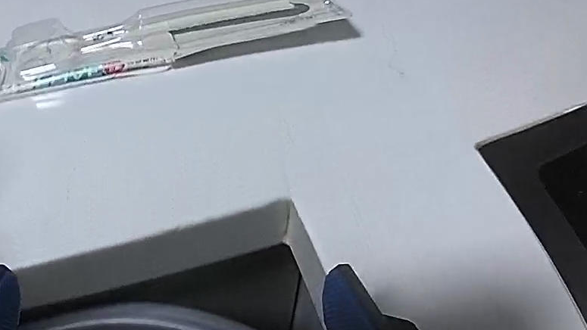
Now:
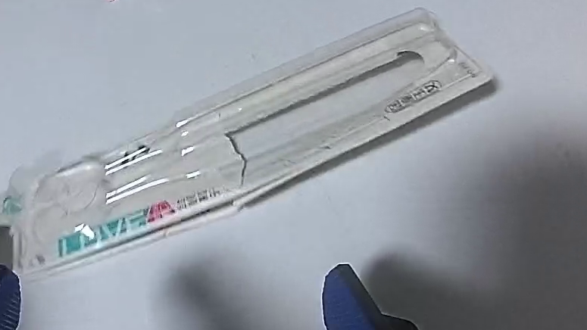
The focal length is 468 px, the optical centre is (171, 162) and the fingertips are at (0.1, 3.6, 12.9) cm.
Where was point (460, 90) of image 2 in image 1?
[326, 19]
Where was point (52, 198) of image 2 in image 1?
[37, 55]
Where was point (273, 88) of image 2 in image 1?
[207, 9]
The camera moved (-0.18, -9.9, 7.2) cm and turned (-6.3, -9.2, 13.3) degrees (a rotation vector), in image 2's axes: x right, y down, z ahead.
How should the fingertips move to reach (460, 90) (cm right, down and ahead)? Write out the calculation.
Same point in image 1: (326, 19)
Lens distortion: large, but it has little effect on this depth
Without the rotation = (326, 19) rotated by (6.3, 9.2, -13.3) degrees = (375, -96)
Shift in y = -96 − 90 = -186 px
Pixels from centre = -96 − 162 = -258 px
Depth = (focal length × move down − pixels from centre × move ahead) / shift = (468 × (-9.9) − (-258) × 7.2) / (-186) = (-4633.2 − (-1857.6)) / (-186) = -2775.6 / (-186) = 14.9 cm
Right of the camera ≈ 10.8 cm
Down from the camera ≈ -2.7 cm
Offset = (right, down, depth) − fingertips = (10.8, -2.7, 14.9) − (0.1, 3.6, 12.9) = (10.7, -6.3, 2.0) cm
Would the fingertips close on that exact spot? no
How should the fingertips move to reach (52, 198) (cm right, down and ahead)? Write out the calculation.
Same point in image 1: (37, 55)
Lens distortion: small
Without the rotation = (37, 55) rotated by (6.3, 9.2, -13.3) degrees = (86, 30)
Shift in y = 30 − 198 = -168 px
Pixels from centre = 30 − 162 = -132 px
Depth = (focal length × move down − pixels from centre × move ahead) / shift = (468 × (-9.9) − (-132) × 7.2) / (-168) = (-4633.2 − (-950.4)) / (-168) = -3682.8 / (-168) = 21.9 cm
Right of the camera = (x − centre x) × depth / focal length = (52 − 171) × 21.9 / 468 = -5.6 cm
Down from the camera = (y − centre y) × depth / focal length = (198 − 162) × 21.9 / 468 = 1.7 cm
Offset = (right, down, depth) − fingertips = (-5.6, 1.7, 21.9) − (0.1, 3.6, 12.9) = (-5.7, -1.9, 9.0) cm
Would the fingertips close on that exact spot? no
